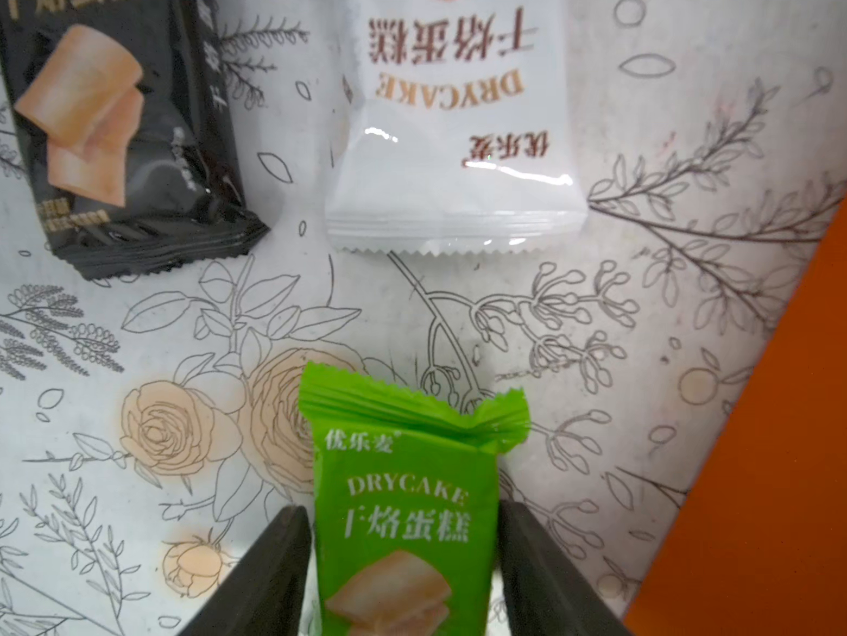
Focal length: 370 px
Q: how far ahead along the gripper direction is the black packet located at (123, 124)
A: 2.1 centimeters
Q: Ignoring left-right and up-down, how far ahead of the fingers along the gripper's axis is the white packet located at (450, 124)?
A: 1.6 centimeters
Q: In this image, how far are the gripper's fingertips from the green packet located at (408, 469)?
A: 2.2 centimeters
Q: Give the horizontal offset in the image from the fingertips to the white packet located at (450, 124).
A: right by 1.0 centimeters
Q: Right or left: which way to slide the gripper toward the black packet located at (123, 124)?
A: left
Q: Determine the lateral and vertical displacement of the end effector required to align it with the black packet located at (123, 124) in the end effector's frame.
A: left by 5.6 centimeters and up by 8.6 centimeters
